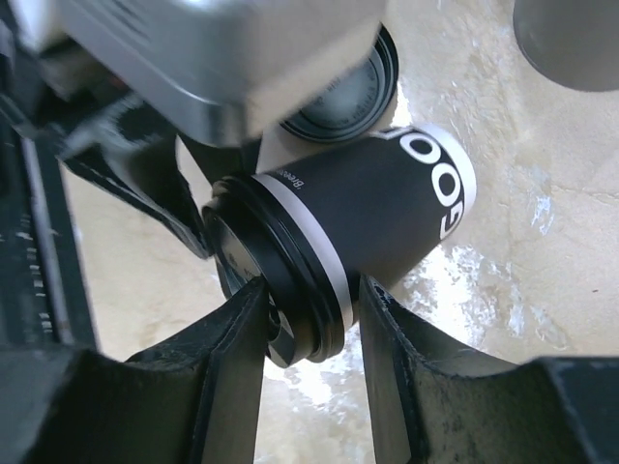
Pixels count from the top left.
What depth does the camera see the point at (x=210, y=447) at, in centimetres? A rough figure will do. approximately 7 centimetres
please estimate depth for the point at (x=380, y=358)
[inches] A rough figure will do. approximately 4 inches
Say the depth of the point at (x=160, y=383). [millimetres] approximately 45 millimetres
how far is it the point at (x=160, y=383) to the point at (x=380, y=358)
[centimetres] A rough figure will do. approximately 6 centimetres
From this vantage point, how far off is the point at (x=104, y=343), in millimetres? approximately 305 millimetres
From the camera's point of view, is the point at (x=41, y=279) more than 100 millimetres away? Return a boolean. true
